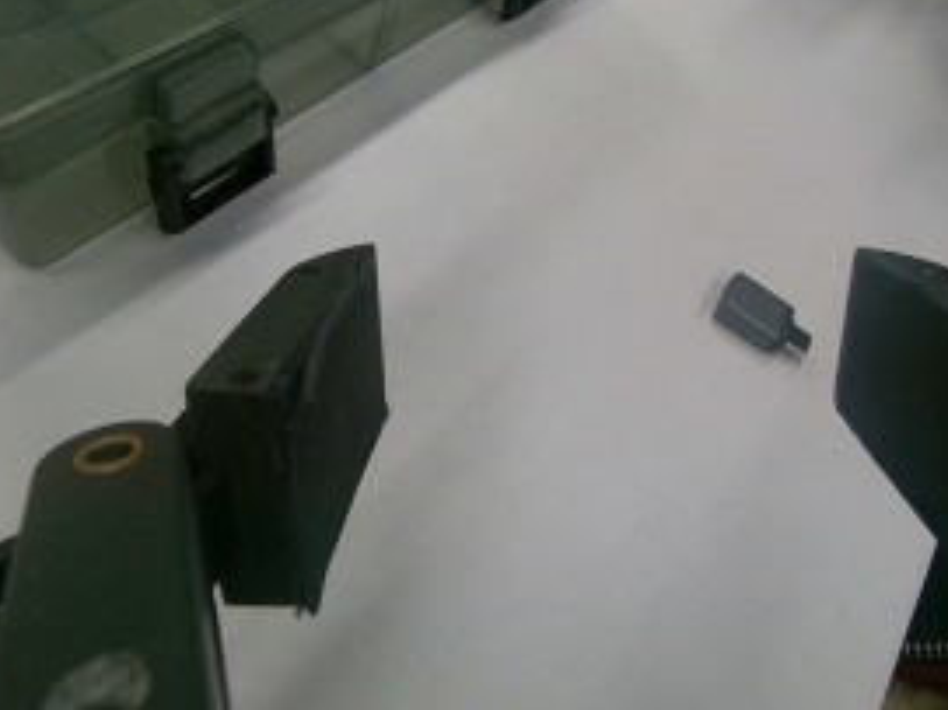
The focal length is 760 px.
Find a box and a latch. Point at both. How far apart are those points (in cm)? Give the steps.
Box: pixel (75, 22), depth ~ 12.7 cm
Latch: pixel (211, 155), depth ~ 14.6 cm
Gap across the image ~ 2.4 cm
Depth gap = 14.6 - 12.7 = 1.9 cm
Straight-line distance = sqrt(gap across the image**2 + depth gap**2) = sqrt(2.4**2 + 1.9**2) = 3.1 cm
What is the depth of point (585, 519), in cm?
16.3
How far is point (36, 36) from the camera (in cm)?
12.4
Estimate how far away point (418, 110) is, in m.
0.202
